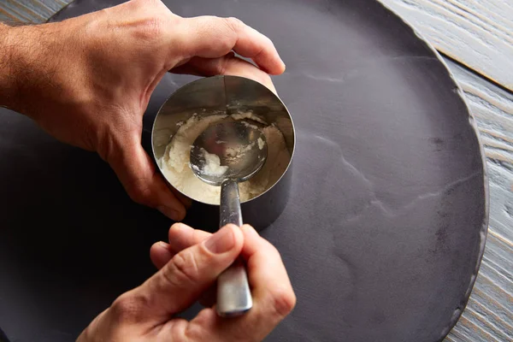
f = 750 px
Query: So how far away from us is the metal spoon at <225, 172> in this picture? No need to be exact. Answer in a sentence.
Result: I'd estimate 20 in.
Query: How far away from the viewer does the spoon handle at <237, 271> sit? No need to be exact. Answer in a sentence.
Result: It's 16 in away.
